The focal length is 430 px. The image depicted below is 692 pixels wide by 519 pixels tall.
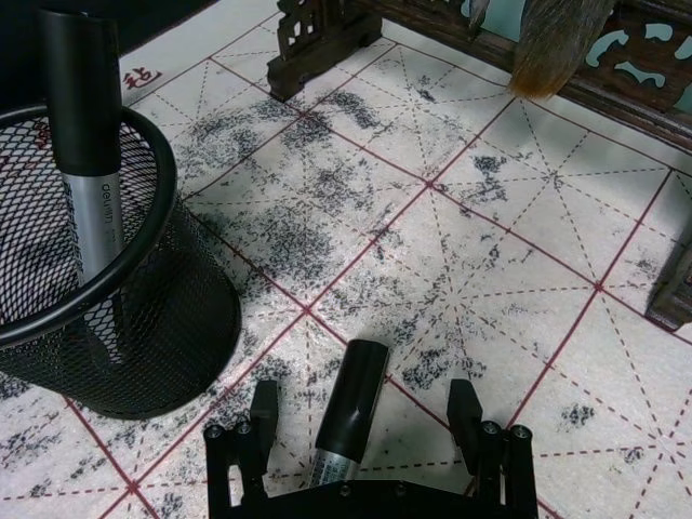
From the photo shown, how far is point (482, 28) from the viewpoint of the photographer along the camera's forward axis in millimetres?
214

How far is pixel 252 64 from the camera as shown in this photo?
0.993 ft

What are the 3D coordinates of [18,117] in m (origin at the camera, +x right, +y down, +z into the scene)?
(-0.109, -0.048, 0.142)

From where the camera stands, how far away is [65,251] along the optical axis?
215 millimetres

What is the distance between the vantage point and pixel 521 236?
0.222 meters

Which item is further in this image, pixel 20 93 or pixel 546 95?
pixel 20 93

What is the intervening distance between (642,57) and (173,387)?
0.772ft

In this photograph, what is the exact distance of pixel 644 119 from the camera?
0.186 meters

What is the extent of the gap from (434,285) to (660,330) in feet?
0.339

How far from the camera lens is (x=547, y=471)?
0.166 meters

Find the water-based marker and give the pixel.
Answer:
(348,415)

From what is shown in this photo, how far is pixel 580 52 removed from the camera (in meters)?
0.168

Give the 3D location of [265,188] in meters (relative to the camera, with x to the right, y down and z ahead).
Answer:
(-0.045, -0.041, 0.245)

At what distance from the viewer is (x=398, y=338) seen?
0.646ft

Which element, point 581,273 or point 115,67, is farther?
point 581,273

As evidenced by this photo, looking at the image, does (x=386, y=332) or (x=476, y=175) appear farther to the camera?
(x=476, y=175)

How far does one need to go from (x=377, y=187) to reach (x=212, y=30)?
19.9 centimetres

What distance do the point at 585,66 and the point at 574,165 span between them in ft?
0.223
